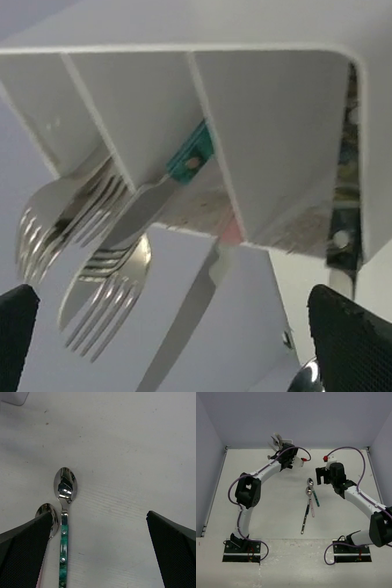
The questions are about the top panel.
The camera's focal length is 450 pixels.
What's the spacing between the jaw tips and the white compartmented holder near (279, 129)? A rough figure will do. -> 0.08 metres
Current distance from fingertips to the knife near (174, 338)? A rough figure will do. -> 0.07 metres
